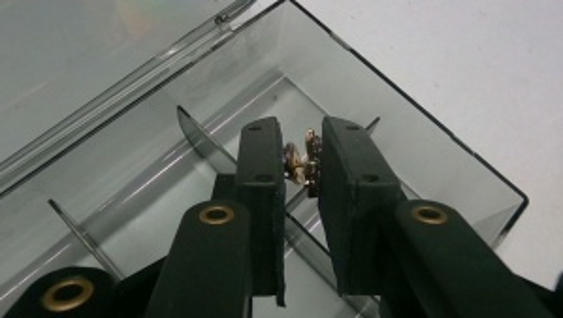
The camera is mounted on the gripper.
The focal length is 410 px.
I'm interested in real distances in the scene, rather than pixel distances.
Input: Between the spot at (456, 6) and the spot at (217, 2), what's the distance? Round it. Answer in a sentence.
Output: Measured in 3D, the distance from the spot at (456, 6) to the spot at (217, 2) is 14 cm.
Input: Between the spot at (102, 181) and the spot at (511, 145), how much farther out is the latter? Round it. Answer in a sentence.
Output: The spot at (511, 145) sits deeper in the scene than the spot at (102, 181), by 5 cm.
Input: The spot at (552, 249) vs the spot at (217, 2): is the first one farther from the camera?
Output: No
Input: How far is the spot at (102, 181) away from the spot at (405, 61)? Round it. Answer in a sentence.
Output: The vector from the spot at (102, 181) to the spot at (405, 61) has a length of 17 cm.
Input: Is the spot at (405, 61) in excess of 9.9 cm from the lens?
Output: Yes
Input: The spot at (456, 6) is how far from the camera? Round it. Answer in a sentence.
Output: From the viewpoint of this photo, the spot at (456, 6) is 25 cm away.
